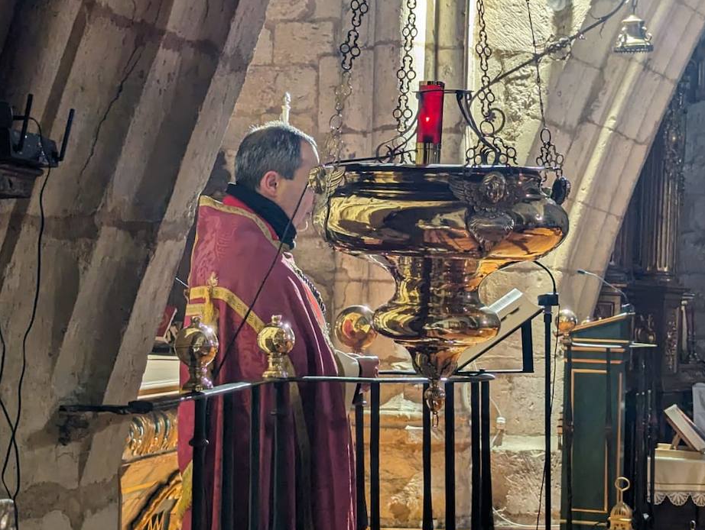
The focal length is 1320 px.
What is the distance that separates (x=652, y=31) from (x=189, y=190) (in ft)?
13.7

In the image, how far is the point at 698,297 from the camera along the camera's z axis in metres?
8.98

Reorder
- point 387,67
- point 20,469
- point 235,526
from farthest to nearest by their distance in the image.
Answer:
point 387,67 > point 235,526 > point 20,469

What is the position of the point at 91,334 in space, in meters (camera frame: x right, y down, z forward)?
(-0.50, 0.14, 2.54)

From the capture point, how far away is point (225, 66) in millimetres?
2663

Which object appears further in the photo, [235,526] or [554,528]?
[554,528]

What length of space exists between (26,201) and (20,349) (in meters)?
0.27

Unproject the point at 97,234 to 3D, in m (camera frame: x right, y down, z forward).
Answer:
(-0.48, -0.06, 2.49)

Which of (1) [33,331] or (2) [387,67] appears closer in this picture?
(1) [33,331]

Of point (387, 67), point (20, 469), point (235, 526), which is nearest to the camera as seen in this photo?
point (20, 469)

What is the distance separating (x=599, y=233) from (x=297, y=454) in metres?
3.67

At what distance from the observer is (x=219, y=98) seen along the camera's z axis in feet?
8.76

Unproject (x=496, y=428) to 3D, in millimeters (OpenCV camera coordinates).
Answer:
(673, 762, 6166)

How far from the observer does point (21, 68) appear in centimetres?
224

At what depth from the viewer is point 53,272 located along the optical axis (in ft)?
7.95

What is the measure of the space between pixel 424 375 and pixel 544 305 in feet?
4.55

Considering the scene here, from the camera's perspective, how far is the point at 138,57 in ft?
8.19

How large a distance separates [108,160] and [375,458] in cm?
99

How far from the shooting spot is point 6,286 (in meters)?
2.29

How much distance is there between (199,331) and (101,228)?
34 centimetres

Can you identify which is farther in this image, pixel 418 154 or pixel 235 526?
pixel 235 526

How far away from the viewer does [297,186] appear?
337 cm

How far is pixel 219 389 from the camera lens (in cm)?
231
